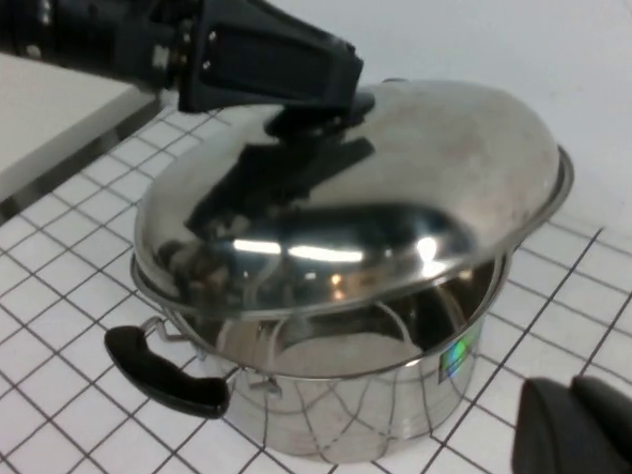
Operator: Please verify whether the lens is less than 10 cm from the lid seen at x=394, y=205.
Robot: No
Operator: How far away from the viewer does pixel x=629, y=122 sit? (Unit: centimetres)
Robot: About 45.2 cm
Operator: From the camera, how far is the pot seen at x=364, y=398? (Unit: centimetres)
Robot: About 37.1 cm
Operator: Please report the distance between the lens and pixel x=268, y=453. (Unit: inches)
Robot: About 18.0 in
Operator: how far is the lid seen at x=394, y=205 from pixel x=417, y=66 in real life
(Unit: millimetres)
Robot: About 290 mm
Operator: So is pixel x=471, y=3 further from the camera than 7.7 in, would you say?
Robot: Yes
